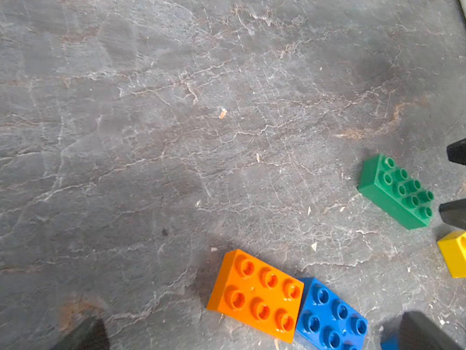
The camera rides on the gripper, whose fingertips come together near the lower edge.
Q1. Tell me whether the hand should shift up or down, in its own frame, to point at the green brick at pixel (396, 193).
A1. down

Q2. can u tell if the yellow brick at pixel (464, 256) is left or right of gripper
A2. right

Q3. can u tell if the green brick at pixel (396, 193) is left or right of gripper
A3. right

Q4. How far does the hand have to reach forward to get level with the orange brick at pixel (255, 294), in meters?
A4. about 0.054 m

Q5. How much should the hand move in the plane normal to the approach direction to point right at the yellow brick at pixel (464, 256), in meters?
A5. 0.189 m right; 0.093 m down

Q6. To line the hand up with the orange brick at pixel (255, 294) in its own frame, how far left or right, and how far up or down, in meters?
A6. 0.004 m right; 0.043 m down

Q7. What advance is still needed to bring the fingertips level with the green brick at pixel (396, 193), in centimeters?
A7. about 14.7 cm

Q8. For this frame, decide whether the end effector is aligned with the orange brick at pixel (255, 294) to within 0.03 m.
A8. no

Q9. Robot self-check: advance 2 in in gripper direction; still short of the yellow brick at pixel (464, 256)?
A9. yes

